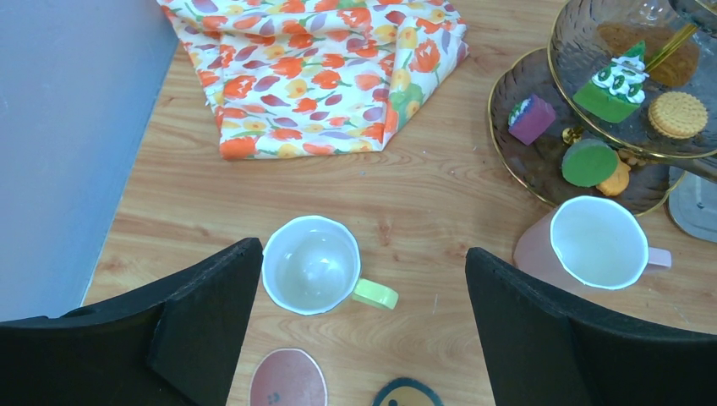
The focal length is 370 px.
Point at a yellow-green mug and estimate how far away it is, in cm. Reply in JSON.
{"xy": [312, 278], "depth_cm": 39.9}
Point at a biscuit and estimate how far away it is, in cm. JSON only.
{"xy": [678, 112], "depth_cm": 33.5}
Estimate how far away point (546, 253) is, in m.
0.320
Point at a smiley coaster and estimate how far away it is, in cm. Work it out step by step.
Location: (287, 380)
Opposite edges: (253, 377), (323, 377)
Size in the image = 323 − 253 = 70 px
Real size ≈ 7.3 cm
Depth = focal length × real size ÷ size in the image = 370 × 7.3 ÷ 70 = 38.6 cm
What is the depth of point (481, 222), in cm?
43.0
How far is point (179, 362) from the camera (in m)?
0.085
